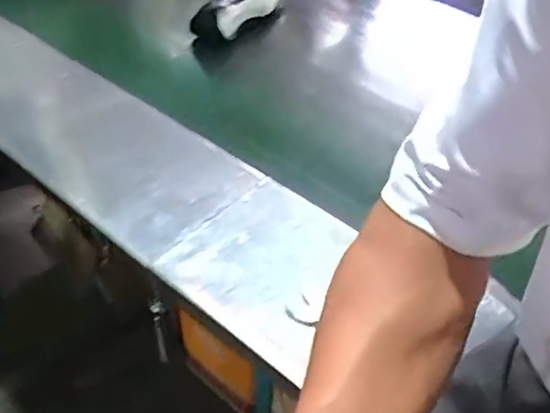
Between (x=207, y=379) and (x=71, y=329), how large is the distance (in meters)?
0.453

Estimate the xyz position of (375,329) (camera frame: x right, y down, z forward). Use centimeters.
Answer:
(5.5, 6.8, 32.7)

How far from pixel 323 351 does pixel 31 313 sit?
138.6cm

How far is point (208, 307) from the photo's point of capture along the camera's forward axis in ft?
2.376

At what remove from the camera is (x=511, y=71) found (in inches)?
11.50

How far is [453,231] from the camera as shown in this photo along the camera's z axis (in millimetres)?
346

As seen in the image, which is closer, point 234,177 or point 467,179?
point 467,179

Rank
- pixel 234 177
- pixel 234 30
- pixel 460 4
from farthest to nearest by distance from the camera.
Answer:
pixel 460 4
pixel 234 30
pixel 234 177

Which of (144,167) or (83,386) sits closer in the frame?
(144,167)

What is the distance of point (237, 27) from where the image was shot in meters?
1.239

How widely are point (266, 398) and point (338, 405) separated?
92.4cm

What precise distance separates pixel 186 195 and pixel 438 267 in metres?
0.568

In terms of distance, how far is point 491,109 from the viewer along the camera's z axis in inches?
12.06

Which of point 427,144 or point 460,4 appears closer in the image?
point 427,144

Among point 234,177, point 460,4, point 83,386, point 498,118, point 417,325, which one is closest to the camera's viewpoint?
point 498,118

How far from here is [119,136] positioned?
0.961 metres

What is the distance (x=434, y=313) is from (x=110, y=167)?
67.8 cm

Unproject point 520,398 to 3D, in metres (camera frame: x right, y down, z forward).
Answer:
(0.194, 0.151, 0.470)

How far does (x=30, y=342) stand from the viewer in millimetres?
1529

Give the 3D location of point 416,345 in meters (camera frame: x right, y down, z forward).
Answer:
(0.079, 0.078, 0.334)

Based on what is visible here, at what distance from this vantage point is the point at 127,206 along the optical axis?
2.758 feet

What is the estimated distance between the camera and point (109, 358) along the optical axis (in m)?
1.574

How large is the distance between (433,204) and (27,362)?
55.52 inches
